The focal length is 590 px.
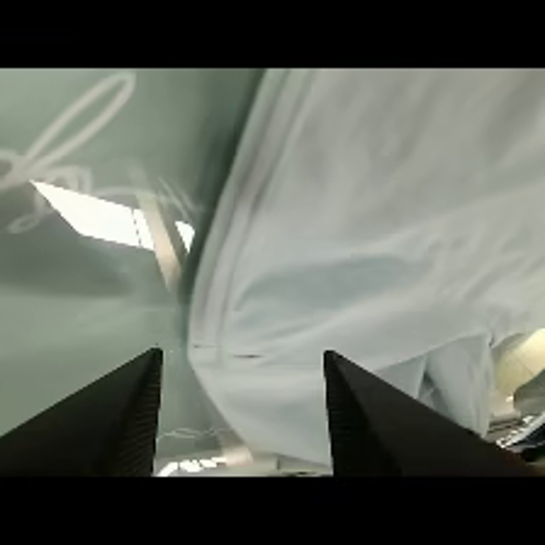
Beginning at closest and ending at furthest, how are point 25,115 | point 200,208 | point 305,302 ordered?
point 25,115, point 200,208, point 305,302

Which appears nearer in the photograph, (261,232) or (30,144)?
(30,144)

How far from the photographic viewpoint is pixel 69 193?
14.5cm

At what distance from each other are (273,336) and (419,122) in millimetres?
108

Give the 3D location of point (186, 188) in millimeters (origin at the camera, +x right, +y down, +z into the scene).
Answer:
(-19, -26, 164)

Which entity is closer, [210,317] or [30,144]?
[30,144]

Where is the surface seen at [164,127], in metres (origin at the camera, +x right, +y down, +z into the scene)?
(-0.022, -0.038, 0.145)

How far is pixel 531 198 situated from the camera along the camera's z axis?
0.29 m

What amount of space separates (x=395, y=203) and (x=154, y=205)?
0.11m

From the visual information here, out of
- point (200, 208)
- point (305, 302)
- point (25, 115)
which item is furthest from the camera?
point (305, 302)

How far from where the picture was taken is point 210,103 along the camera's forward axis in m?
0.15

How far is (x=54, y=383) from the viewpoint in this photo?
0.20 metres

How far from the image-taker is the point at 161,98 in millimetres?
138

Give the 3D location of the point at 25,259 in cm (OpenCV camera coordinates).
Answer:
(-6.0, -0.6, 15.3)

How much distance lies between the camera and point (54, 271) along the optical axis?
162 millimetres

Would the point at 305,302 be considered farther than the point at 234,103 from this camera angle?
Yes

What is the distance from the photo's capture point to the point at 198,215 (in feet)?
0.57

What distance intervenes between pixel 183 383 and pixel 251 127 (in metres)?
0.12

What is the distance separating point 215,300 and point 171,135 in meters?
0.08

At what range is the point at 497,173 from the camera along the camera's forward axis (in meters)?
0.26

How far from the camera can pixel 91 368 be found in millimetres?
204

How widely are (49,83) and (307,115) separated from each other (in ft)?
0.25

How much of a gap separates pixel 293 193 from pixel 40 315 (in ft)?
0.29
